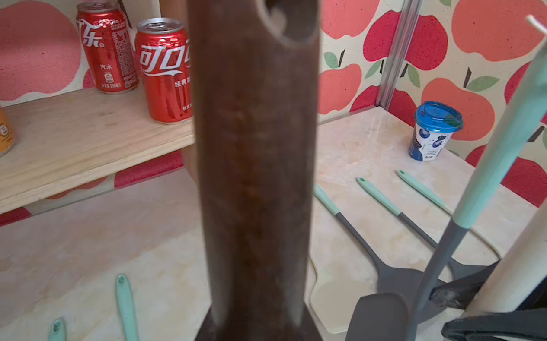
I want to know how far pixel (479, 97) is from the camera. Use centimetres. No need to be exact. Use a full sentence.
Measured from the camera, pixel (479, 97) is 71cm away.
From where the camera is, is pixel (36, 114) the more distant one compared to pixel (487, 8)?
No.
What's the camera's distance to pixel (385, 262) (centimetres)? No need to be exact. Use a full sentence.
The distance from the camera to pixel (385, 262) is 51cm.
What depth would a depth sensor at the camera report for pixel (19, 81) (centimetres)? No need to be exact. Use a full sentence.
Measured from the camera, pixel (19, 81) is 42cm away.
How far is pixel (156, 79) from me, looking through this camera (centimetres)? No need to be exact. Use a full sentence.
Pixel (156, 79) appears at a camera distance of 33cm.
